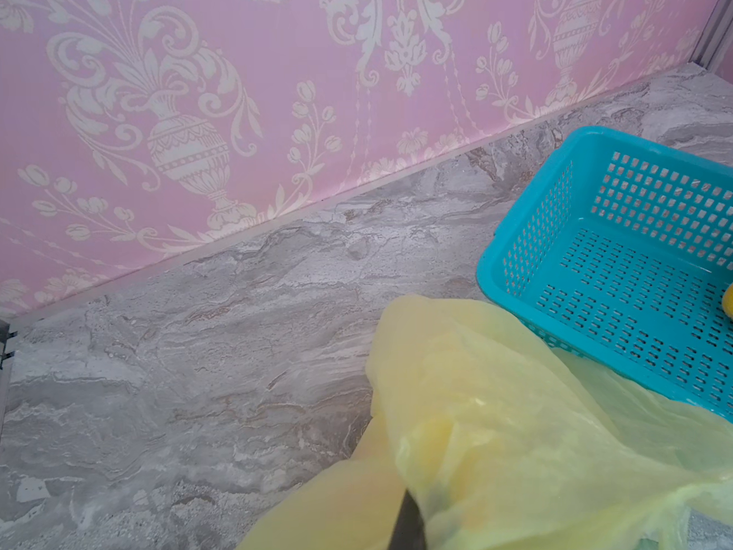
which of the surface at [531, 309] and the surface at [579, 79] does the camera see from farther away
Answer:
surface at [579, 79]
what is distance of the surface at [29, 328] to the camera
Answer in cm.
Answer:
53.4
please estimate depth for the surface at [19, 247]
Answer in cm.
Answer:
51.3
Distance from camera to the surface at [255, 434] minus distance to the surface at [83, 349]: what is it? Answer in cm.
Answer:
-10.5
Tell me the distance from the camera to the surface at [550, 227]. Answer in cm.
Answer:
41.1
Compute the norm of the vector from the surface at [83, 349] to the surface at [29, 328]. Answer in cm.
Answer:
9.0
